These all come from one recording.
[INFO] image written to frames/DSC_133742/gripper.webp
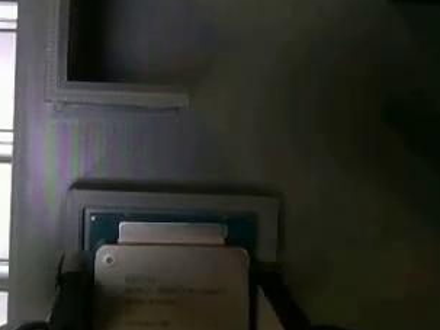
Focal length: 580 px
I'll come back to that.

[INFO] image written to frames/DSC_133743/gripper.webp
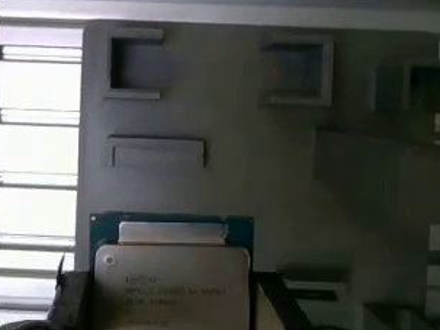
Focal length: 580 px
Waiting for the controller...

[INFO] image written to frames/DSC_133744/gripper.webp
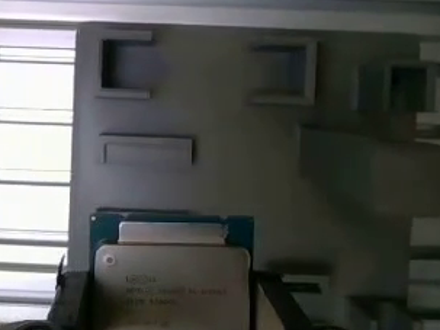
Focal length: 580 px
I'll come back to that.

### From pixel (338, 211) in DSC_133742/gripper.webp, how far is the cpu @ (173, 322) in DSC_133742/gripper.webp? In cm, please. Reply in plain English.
I get 5.8 centimeters.

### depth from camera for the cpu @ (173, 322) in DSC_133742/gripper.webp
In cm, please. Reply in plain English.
15.9 centimeters.

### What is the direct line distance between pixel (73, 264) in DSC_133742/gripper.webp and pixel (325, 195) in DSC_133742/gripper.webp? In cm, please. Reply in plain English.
Just about 7.5 centimeters.

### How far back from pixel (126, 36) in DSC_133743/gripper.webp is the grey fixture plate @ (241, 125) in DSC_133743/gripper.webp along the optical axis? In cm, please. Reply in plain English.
5.0 centimeters more distance.

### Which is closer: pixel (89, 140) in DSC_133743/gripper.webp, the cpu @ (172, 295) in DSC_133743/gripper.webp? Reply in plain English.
The cpu @ (172, 295) in DSC_133743/gripper.webp is closest.

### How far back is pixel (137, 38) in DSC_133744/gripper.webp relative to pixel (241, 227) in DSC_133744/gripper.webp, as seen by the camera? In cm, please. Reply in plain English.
14.5 centimeters farther.

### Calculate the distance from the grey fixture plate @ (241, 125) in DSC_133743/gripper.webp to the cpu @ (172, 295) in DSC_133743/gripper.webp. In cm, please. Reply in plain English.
Estimated: 20.8 centimeters.

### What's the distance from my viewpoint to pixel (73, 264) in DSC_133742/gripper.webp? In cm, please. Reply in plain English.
Estimated at 15.7 centimeters.

